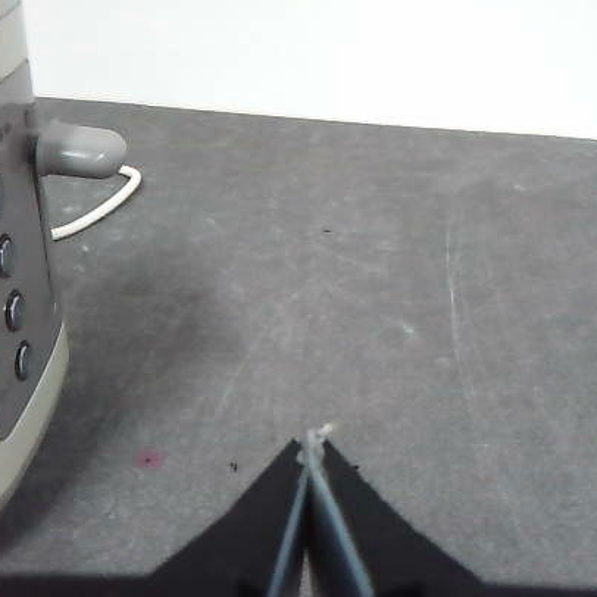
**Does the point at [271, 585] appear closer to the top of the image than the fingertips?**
no

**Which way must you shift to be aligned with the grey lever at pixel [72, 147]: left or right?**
left

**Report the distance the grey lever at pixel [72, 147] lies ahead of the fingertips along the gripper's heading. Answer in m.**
0.132 metres

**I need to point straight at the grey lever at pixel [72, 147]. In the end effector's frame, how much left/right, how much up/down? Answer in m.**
left 0.089 metres, up 0.045 metres

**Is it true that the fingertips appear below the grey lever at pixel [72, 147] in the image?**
yes

